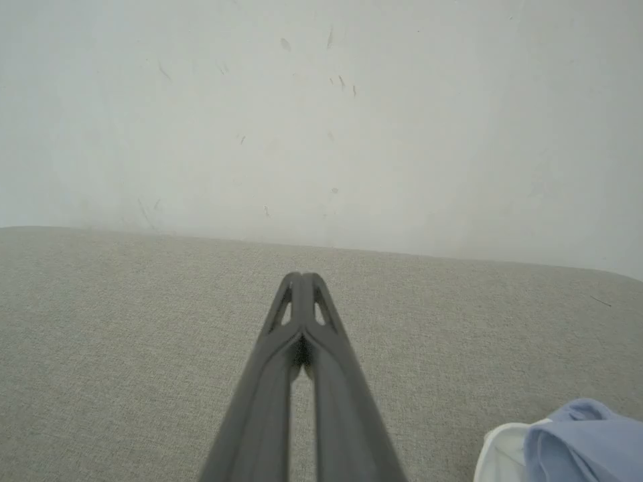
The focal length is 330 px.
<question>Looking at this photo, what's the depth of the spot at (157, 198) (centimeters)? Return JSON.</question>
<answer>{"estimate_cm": 65.0}</answer>
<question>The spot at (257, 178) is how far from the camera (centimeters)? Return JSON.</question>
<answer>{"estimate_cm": 58.2}</answer>
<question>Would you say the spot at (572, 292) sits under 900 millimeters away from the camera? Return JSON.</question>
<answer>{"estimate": true}</answer>
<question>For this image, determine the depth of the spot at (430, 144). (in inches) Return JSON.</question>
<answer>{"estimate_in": 19.7}</answer>
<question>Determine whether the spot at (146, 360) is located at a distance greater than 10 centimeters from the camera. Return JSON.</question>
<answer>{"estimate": true}</answer>
